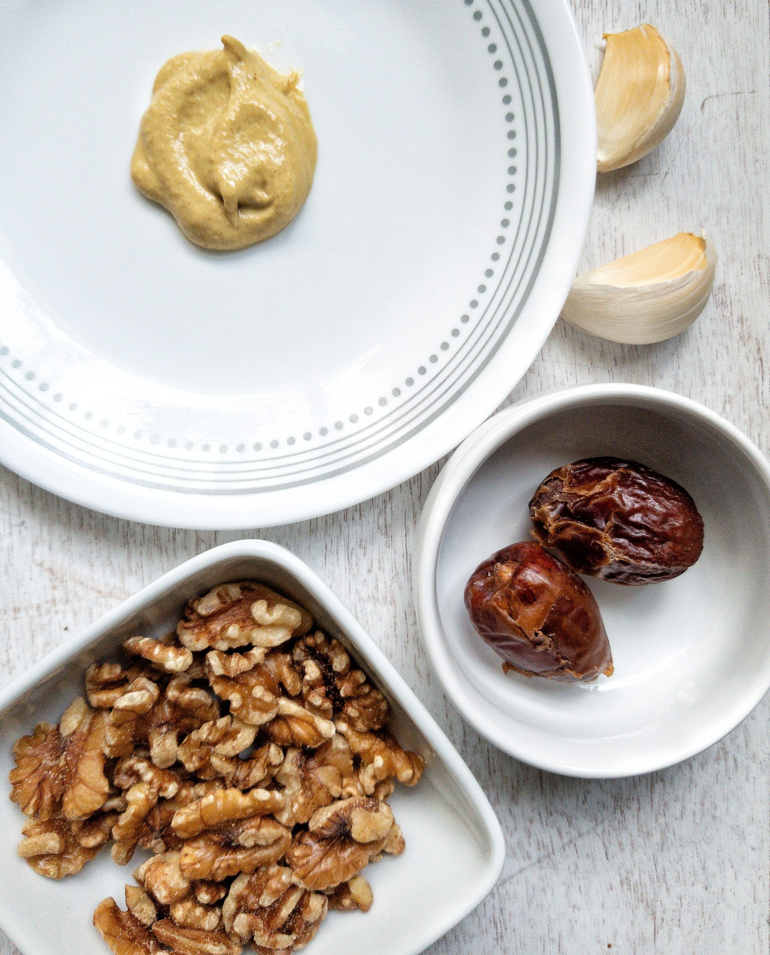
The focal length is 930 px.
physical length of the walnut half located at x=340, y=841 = 0.026m
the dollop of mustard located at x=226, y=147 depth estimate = 0.214m
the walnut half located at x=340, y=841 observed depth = 0.206m
